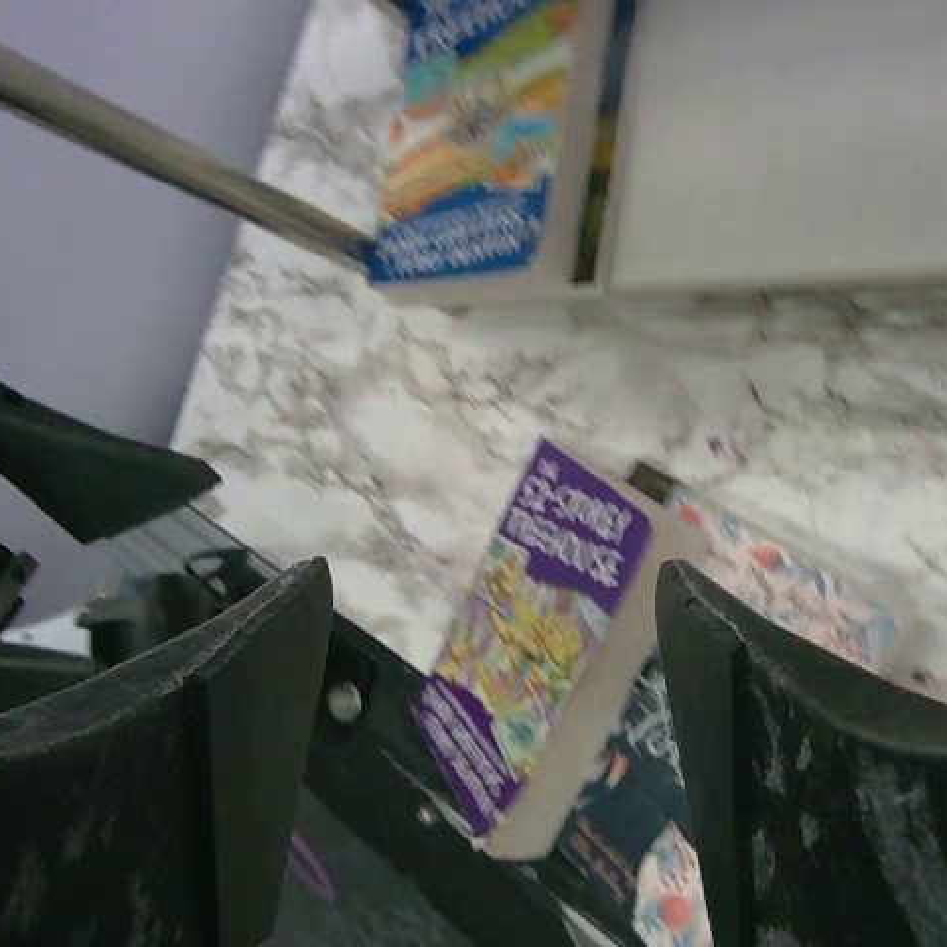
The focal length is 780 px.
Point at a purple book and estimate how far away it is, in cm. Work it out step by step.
Position in the image: (561, 563)
Opposite edges: (453, 789), (601, 477)
Apparent size = sqrt((601 - 453)^2 + (789 - 477)^2) = 345 px
Actual size ≈ 19.6 cm
Depth = focal length * actual size / apparent size = 780 * 19.6 / 345 = 44.3 cm
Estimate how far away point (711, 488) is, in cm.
42.3
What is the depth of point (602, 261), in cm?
39.3
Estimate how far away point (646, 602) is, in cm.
37.6
